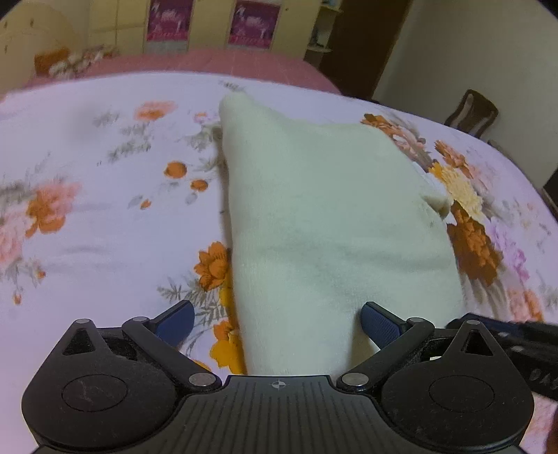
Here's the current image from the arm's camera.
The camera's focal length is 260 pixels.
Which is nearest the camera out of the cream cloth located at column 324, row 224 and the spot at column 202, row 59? the cream cloth located at column 324, row 224
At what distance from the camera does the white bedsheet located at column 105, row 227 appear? 16.6 centimetres
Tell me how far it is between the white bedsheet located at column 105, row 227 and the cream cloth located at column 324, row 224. 16.4 centimetres
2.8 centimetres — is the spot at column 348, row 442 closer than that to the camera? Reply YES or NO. NO
